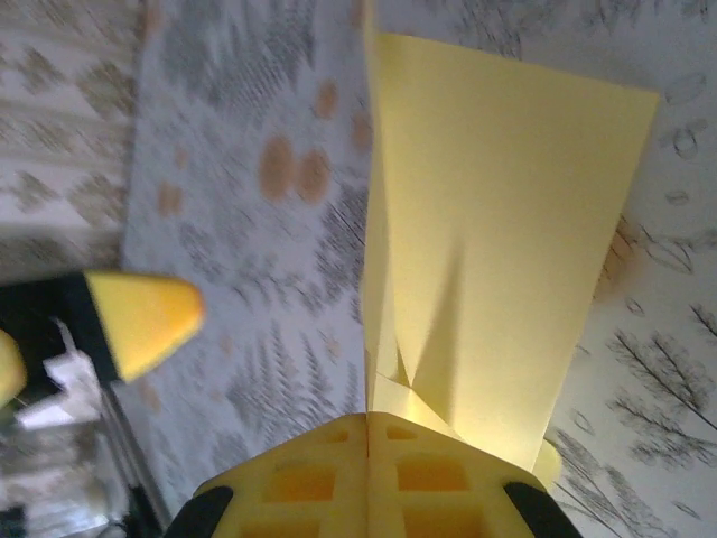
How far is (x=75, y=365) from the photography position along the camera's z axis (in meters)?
0.222

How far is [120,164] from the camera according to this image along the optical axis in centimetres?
58.1

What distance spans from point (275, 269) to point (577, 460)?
18.6 centimetres

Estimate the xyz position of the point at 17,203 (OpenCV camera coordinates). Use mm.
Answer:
(-419, -79, 526)

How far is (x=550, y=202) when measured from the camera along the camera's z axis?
0.395ft

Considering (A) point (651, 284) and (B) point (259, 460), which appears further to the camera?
(A) point (651, 284)

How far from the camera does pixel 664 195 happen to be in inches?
4.44

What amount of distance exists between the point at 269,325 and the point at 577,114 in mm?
203

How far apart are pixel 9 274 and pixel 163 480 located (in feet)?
1.115

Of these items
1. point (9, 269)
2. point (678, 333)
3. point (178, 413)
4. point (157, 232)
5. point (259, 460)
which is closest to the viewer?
point (259, 460)

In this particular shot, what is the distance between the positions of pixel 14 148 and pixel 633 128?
2.078ft

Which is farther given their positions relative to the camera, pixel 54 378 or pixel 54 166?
pixel 54 166

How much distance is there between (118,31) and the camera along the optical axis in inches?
21.39

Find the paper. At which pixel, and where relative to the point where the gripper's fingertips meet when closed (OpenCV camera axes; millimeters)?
[503,224], offset (39, -48, 31)

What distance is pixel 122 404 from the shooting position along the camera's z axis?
1.757 ft

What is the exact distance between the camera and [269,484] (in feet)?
0.216

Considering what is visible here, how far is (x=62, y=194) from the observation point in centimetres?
55.1

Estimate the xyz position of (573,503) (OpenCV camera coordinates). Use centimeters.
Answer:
(6.3, 7.0, 12.9)
